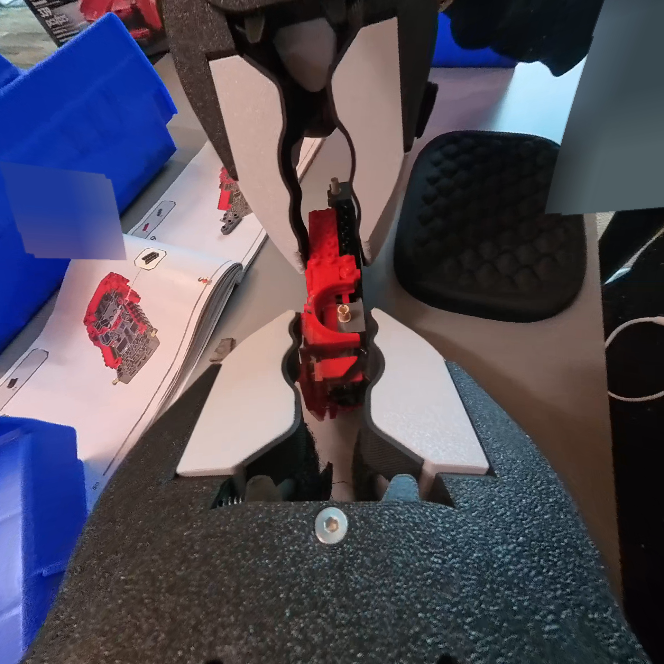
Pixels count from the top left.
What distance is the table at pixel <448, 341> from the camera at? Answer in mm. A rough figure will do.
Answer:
Its depth is about 184 mm.
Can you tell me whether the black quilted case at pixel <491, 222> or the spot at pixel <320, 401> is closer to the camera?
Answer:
It looks like the spot at pixel <320, 401> is nearer.
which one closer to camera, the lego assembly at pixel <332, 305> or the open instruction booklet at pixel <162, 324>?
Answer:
The lego assembly, I think.
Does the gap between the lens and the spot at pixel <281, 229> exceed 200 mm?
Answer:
no
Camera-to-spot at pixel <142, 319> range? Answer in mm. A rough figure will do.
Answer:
Roughly 200 mm.
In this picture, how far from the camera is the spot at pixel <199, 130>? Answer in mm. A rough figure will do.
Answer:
Roughly 324 mm.
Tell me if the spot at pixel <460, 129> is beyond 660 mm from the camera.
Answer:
no
